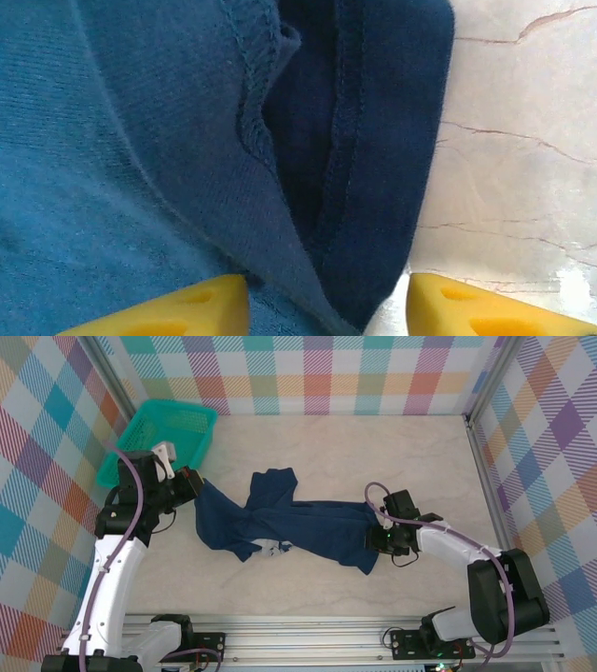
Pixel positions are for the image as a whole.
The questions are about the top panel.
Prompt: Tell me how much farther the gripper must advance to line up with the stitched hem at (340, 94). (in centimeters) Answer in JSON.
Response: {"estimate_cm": 2.4}

